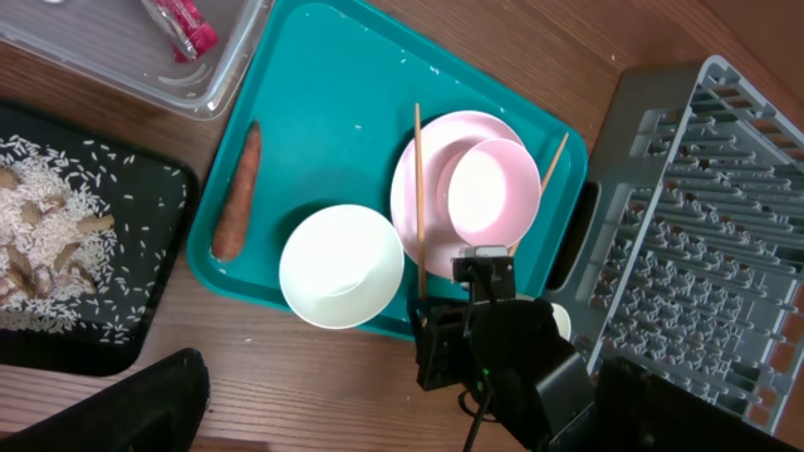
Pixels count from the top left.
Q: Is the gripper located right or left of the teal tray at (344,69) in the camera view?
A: right
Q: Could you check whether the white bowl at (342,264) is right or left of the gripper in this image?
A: left
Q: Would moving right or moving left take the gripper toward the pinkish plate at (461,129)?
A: right
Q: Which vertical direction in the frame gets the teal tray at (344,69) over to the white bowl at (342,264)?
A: down
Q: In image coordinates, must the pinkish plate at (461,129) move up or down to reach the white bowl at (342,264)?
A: down
